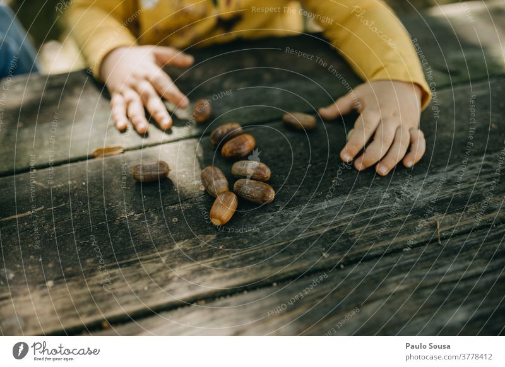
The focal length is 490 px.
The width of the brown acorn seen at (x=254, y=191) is 1.5 cm.
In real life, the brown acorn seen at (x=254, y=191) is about 3.0 cm long.
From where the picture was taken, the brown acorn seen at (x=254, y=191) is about 34.7 cm away.
